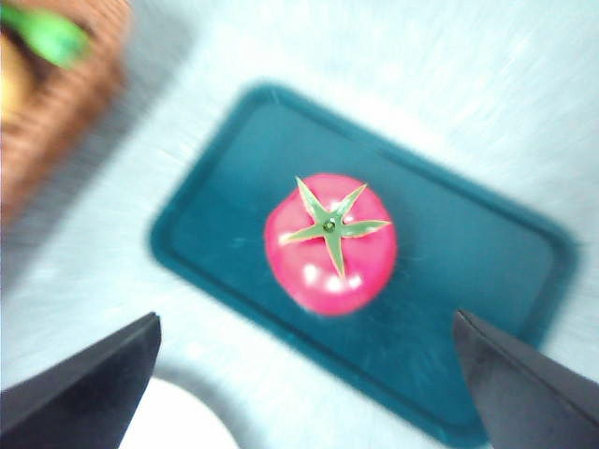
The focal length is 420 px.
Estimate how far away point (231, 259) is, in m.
0.29
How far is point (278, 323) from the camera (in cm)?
27.9
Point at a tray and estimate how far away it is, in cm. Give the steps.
Pixel: (468, 282)
Opposite edges: (306, 355), (417, 156)
Size in the image = sqrt((417 - 306)^2 + (355 - 156)^2) = 228 px
True size: about 15.8 cm
Depth = focal length * true size / size in the image = 420 * 15.8 / 228 = 29.1 cm
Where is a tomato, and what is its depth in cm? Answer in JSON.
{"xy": [329, 243], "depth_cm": 22.1}
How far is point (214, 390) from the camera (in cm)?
27.6
